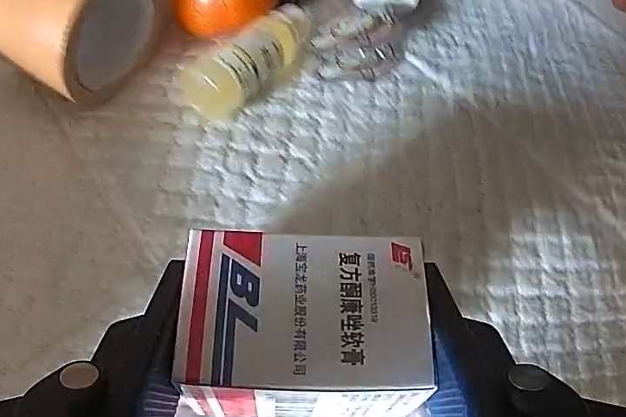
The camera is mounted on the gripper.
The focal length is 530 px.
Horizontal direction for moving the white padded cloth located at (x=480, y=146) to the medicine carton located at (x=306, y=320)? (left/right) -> left
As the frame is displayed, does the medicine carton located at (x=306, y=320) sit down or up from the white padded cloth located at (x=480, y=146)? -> down
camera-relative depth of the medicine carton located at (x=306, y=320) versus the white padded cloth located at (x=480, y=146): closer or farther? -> closer
